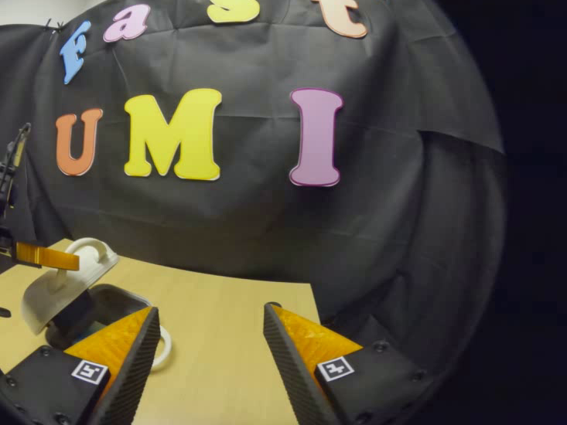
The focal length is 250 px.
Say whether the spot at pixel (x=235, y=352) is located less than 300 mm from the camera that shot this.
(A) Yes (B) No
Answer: (B) No
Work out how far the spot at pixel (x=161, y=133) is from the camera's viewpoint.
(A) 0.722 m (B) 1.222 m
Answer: (A) 0.722 m
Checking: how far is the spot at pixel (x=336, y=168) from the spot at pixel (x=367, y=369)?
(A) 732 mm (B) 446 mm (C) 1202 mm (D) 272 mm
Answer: (A) 732 mm
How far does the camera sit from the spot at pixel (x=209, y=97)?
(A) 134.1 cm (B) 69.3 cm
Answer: (B) 69.3 cm
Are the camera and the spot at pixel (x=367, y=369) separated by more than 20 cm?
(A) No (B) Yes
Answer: (A) No
